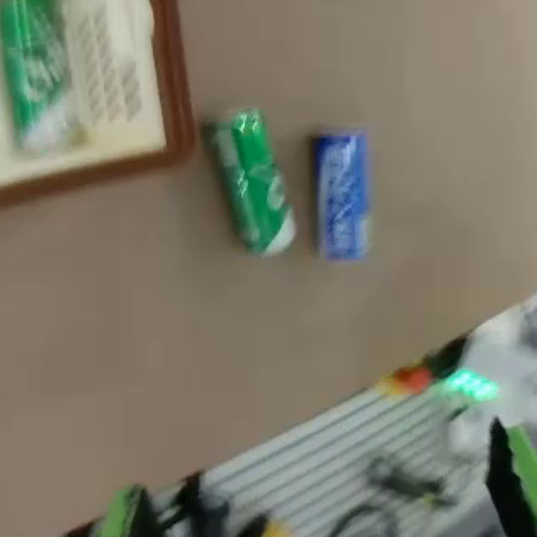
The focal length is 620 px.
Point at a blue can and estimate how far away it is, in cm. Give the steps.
Location: (340, 150)
Edge pixels: (342, 131), (342, 259)
Apparent size = 259 - 131 = 128 px
True size ~ 12.8 cm
Depth = focal length * true size / apparent size = 620 * 12.8 / 128 = 62.0 cm
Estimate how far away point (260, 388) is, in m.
0.65
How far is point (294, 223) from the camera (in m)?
0.63
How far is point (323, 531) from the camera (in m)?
0.95
